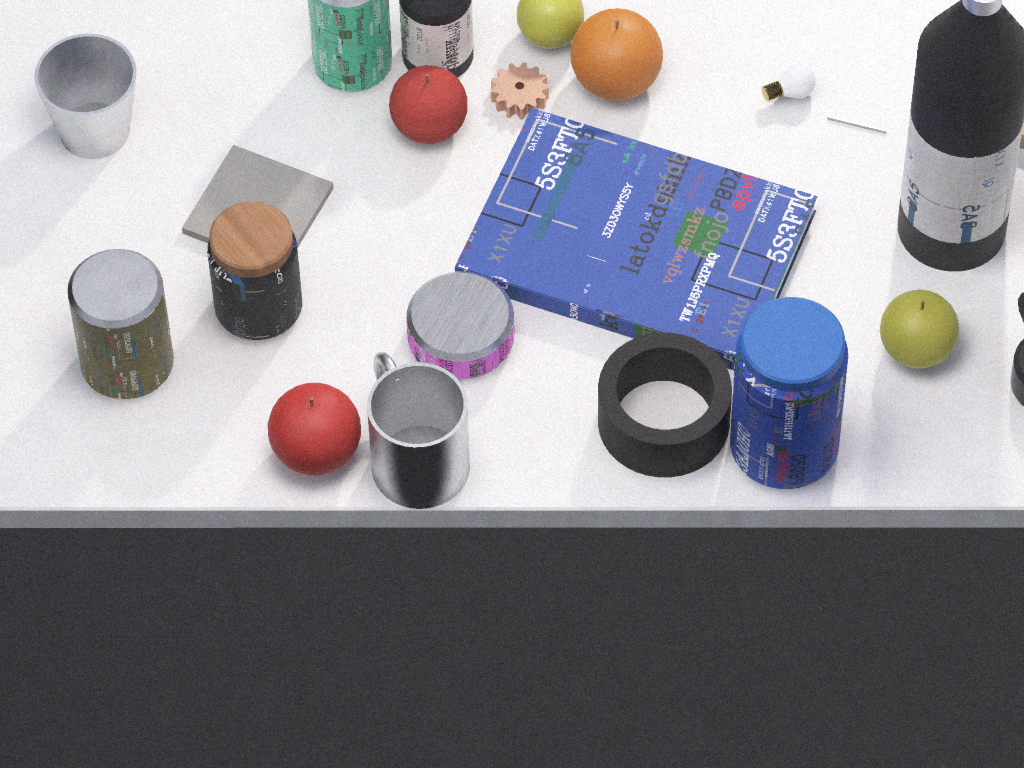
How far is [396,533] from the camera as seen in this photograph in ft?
13.269

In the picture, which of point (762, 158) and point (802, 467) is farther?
point (762, 158)

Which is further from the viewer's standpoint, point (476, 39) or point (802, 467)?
point (476, 39)

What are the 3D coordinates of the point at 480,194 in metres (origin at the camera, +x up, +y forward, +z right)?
(0.154, 3.373, -0.026)

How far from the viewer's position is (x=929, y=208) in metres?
3.267

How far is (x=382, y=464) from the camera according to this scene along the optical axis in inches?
125.16

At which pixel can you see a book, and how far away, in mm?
[635, 234], 3324 mm

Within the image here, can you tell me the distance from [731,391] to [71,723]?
0.986 metres

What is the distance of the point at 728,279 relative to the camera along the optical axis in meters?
3.300

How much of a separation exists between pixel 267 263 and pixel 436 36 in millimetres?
285

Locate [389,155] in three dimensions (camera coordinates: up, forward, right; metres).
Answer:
(0.187, 3.396, -0.100)

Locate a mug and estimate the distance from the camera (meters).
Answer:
[417,433], 3.244 meters

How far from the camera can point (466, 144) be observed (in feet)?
11.158

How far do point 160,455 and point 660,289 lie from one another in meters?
0.418

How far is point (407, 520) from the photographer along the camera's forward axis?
322.6 centimetres

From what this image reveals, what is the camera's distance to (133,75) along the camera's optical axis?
3.347m

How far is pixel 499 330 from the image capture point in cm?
325.9

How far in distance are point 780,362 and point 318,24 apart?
0.526m
